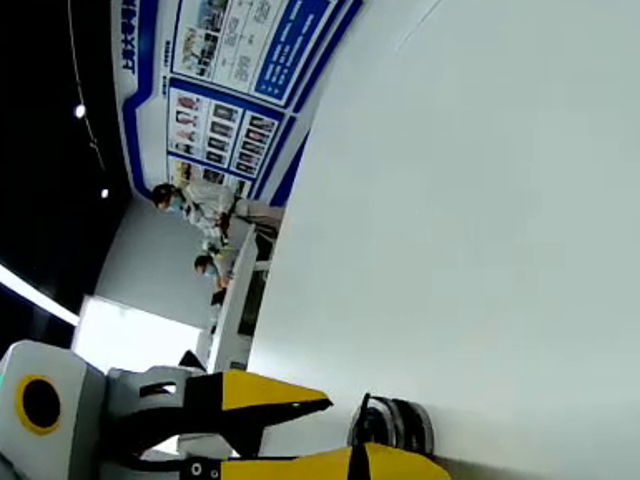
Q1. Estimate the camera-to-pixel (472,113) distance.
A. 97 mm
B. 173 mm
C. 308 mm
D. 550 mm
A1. B

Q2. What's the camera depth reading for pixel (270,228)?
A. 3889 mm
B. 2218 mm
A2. B

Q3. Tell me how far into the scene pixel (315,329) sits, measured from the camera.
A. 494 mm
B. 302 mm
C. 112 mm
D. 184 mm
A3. B

